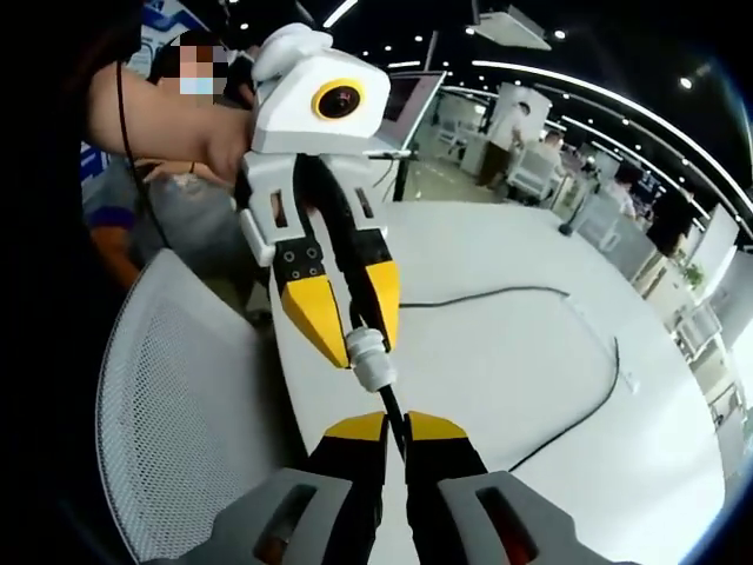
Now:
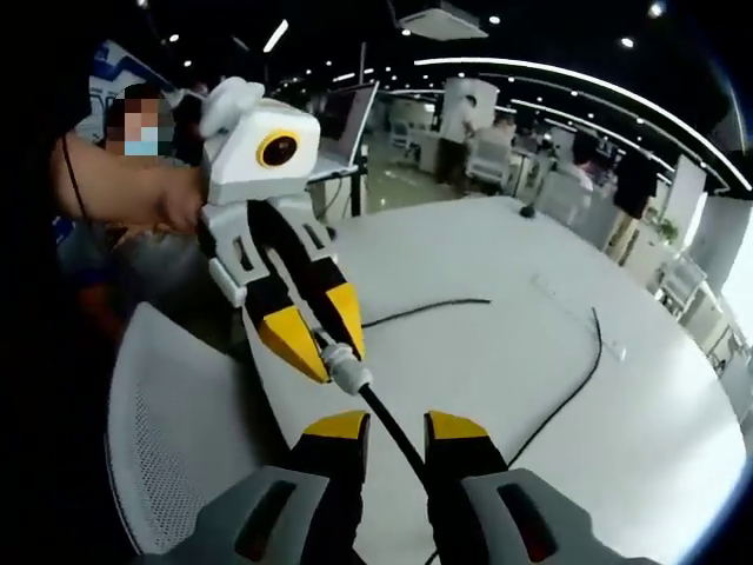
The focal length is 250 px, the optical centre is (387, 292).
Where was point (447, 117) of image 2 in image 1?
[497, 121]
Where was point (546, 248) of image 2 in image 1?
[578, 268]
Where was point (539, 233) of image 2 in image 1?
[573, 252]
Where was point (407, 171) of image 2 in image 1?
[448, 168]
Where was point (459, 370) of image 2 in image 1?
[481, 371]
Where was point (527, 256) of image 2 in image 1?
[560, 271]
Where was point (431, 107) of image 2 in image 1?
[481, 109]
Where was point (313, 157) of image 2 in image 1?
moved
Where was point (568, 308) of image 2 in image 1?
[591, 332]
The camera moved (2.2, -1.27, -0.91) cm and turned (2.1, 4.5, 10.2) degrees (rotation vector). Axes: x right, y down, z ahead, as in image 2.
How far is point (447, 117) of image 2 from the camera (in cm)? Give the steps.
Match in image 1: (497, 121)
Lens distortion: too large to triangulate
Depth by eye: about 278.9 cm
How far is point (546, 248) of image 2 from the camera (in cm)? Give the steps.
Match in image 1: (578, 268)
Lens distortion: too large to triangulate
Depth by eye: about 67.7 cm
